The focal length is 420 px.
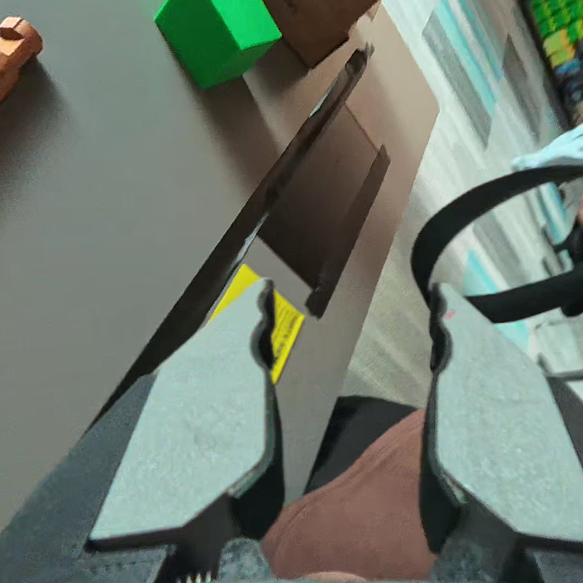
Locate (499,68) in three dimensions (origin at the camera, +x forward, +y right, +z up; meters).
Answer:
(3.781, 1.928, 2.041)

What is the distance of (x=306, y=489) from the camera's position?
1.195 ft

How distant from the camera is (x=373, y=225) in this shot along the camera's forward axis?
522mm

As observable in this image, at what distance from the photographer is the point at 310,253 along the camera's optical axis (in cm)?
43.6

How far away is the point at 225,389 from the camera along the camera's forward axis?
90 millimetres

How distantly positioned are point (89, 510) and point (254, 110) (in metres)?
0.424

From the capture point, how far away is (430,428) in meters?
0.074

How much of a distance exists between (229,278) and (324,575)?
0.232 meters

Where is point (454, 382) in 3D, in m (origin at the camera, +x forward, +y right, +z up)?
(0.085, 0.035, -0.020)

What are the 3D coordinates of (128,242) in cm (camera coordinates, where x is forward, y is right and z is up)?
(32.0, -11.1, 3.3)

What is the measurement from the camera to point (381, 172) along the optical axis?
0.565 metres

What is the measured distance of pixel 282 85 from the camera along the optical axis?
47.5cm

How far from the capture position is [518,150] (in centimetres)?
365.5

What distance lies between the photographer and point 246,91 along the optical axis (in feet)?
1.425
